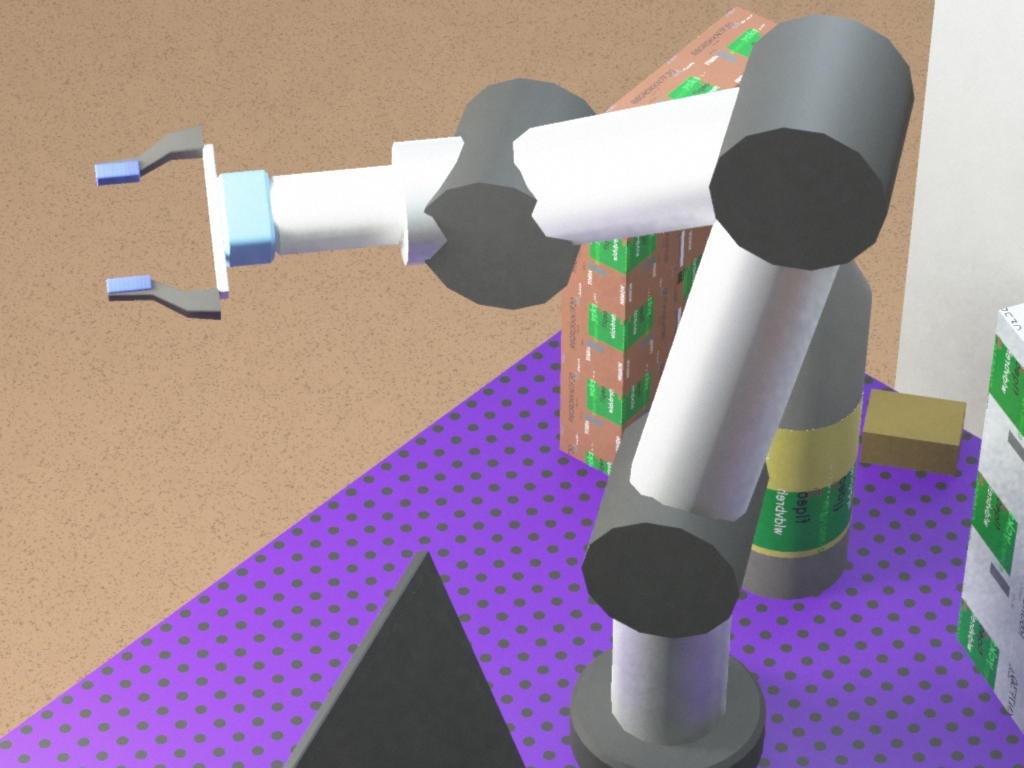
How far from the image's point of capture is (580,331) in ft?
7.367

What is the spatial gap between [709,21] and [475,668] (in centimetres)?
208.0

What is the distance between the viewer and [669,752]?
2077 mm

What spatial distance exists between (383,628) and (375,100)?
200.2 centimetres

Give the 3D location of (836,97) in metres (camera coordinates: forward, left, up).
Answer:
(1.741, -0.170, 0.150)

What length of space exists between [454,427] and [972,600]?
40.7 centimetres

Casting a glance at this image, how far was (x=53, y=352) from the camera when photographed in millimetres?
3539

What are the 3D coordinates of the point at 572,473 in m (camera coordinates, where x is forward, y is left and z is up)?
(2.316, -0.042, -0.063)

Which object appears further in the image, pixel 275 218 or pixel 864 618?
pixel 864 618

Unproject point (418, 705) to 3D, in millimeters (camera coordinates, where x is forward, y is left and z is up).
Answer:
(1955, 55, -190)

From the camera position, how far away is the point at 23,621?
324.4 cm

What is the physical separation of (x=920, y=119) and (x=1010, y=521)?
1824 millimetres

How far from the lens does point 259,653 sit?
86.13 inches

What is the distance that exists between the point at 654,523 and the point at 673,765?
208mm

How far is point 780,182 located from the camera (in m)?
1.745

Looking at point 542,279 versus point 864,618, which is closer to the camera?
point 542,279

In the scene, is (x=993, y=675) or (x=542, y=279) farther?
(x=993, y=675)

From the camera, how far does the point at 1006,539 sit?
2.081 metres

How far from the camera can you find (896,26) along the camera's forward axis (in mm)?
3978

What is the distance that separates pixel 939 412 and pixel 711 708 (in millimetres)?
351

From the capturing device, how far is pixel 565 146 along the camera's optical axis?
1896 mm
